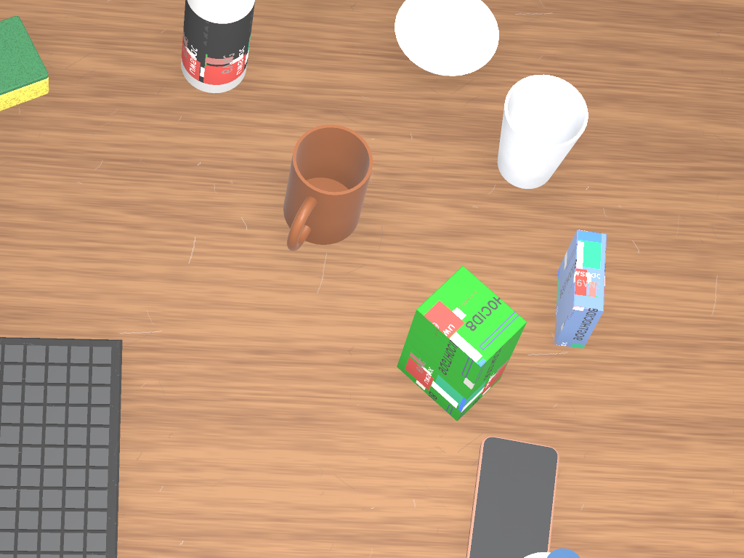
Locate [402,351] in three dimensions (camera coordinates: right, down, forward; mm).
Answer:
(27, 64, 1750)

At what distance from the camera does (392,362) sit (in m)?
1.785

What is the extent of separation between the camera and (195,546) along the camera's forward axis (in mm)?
1686

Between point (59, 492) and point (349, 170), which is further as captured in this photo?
point (349, 170)

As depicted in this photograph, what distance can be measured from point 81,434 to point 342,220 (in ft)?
0.999

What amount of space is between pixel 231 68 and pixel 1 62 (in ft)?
0.697

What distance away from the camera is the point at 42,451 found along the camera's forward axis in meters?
1.692

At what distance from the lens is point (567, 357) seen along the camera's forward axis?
1.809 m

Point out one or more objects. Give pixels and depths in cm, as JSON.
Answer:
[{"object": "cup", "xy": [542, 123], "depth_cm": 187.4}, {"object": "bowl", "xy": [447, 35], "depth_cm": 194.1}]

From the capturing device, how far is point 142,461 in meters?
1.714

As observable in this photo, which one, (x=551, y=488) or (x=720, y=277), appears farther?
(x=720, y=277)

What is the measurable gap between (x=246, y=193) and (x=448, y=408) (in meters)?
0.280

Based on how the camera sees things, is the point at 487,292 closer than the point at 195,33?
Yes

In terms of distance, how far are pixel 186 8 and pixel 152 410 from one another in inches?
14.44

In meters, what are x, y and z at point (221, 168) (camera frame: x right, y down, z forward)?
(-0.141, -0.103, 1.850)

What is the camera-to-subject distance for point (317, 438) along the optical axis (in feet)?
5.720

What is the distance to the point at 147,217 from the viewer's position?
1818 millimetres

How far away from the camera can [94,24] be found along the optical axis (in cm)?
190.1
